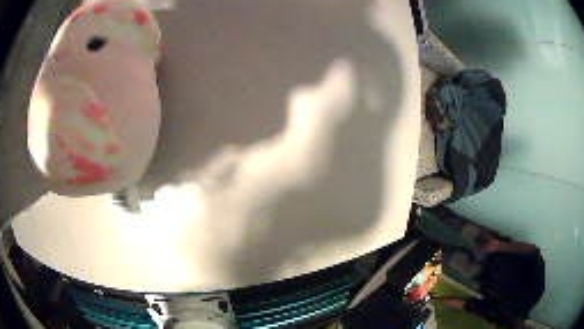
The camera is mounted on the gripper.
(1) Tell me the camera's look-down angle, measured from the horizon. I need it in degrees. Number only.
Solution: 68
